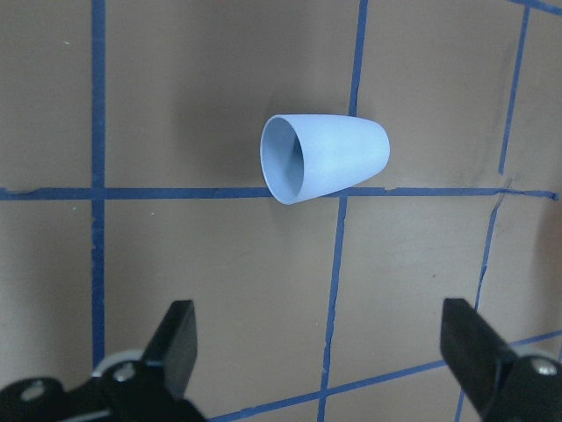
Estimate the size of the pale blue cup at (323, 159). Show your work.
Real size ≈ 12.2 cm
Opposite edges: (261, 159), (387, 159)
Apparent size = 387 - 261 = 126 px
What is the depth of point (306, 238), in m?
0.44
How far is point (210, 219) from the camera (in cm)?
39.4
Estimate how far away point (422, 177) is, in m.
0.50
